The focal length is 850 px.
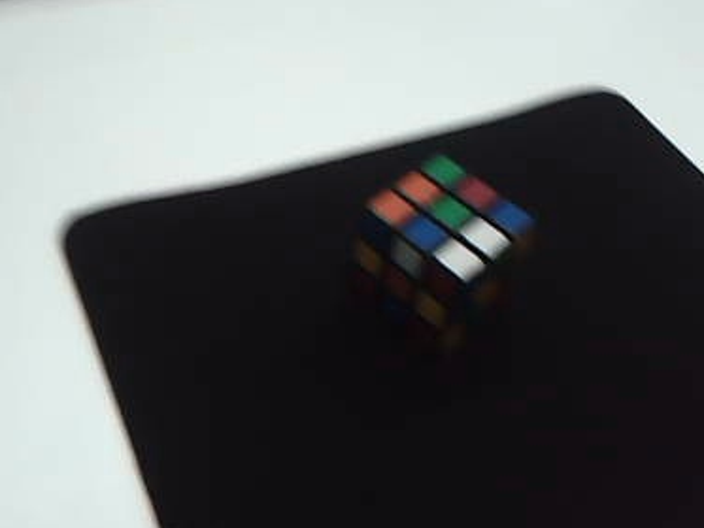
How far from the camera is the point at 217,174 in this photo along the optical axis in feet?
1.551

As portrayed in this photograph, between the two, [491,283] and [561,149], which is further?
[561,149]

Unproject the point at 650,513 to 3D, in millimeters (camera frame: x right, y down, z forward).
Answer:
(124, 104, 377)

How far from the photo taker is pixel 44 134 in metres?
0.473

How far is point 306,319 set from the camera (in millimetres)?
415

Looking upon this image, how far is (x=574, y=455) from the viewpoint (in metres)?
0.389

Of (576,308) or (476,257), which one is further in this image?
(576,308)

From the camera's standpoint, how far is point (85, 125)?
482 mm

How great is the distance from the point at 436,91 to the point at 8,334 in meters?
0.301

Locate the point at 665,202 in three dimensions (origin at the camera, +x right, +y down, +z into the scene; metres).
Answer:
(0.176, -0.035, 0.504)

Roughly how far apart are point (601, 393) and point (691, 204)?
15.2 centimetres

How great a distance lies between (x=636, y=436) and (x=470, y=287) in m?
0.102

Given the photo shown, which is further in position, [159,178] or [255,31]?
[255,31]

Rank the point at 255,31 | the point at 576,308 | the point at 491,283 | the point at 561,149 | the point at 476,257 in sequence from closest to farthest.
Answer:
the point at 476,257 < the point at 491,283 < the point at 576,308 < the point at 561,149 < the point at 255,31

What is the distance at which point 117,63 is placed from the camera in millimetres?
521

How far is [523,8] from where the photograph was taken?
61.9 cm

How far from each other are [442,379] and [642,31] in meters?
0.344

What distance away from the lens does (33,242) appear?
0.424 m

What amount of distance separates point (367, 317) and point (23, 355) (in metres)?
0.163

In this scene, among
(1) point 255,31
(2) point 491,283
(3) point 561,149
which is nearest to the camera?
(2) point 491,283

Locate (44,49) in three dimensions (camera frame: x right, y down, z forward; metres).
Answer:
(-0.192, -0.134, 0.519)

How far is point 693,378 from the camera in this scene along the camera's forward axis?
0.426 metres

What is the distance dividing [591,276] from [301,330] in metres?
0.158
